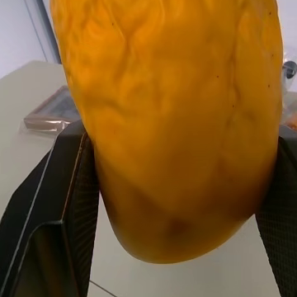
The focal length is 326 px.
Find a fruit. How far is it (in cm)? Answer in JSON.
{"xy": [168, 83], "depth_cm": 5.9}
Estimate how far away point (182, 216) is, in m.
0.07
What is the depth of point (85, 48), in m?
0.07
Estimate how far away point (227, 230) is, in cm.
7.3
